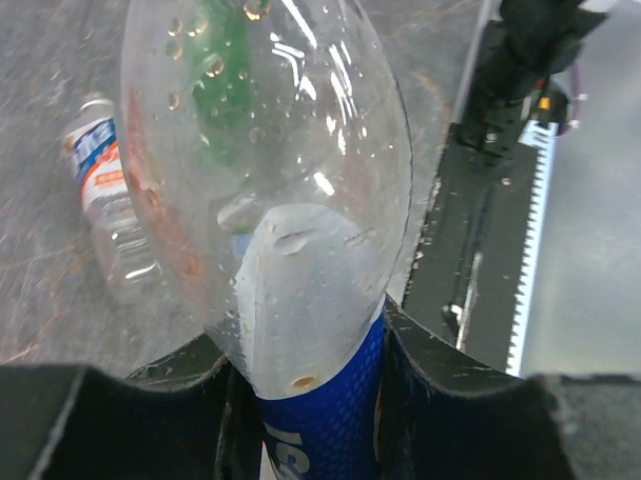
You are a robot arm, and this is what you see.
> distance point (112, 172) and point (305, 456)
(in cm) Digits only.
31.3
> closest to cam between point (584, 64) and point (485, 134)?
point (485, 134)
> Let me know whether point (305, 456) is farther from the camera than 4 centimeters. Reply YES or NO.
YES
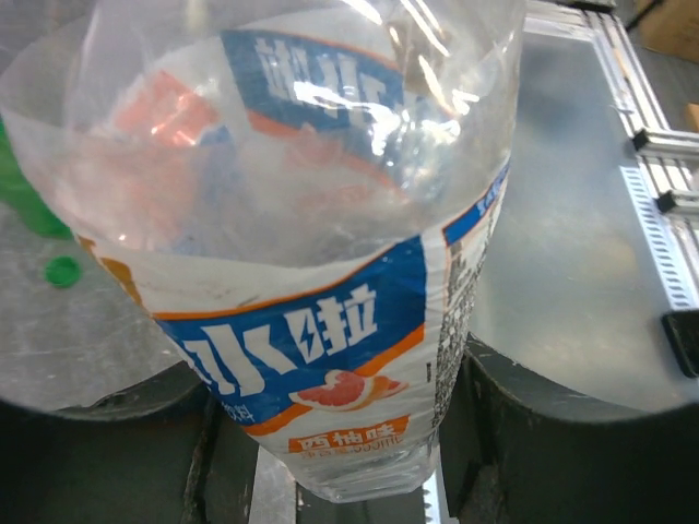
> distance point (15, 316) and point (377, 269)
(in cm) Digits only.
46.6
> closest to cam between point (667, 185) and point (158, 429)?
point (158, 429)
> Let me know whether point (548, 55) is farther from the camera than 200 centimeters. Reply YES or NO.
NO
